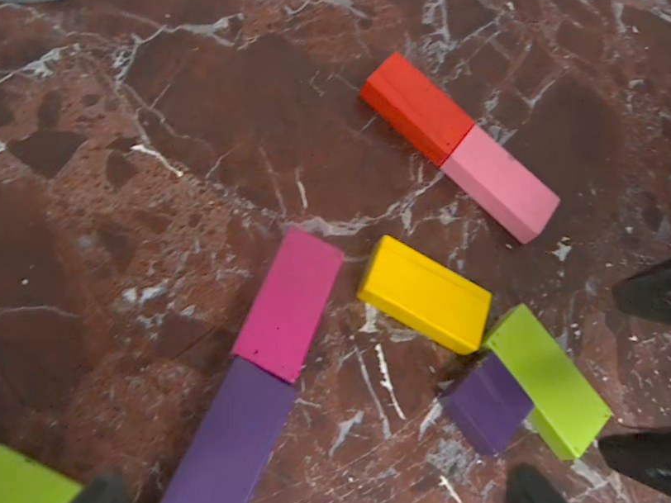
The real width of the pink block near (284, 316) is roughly 2.8 cm.
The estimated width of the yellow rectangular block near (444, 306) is 3.2 cm.
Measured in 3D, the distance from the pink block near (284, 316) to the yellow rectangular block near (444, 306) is 7.7 cm.
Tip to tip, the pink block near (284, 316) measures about 5.9 cm.
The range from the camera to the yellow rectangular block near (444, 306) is 26.1 cm.
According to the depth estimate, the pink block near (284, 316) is 23.9 cm from the camera.
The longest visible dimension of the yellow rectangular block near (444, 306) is 6.1 cm.
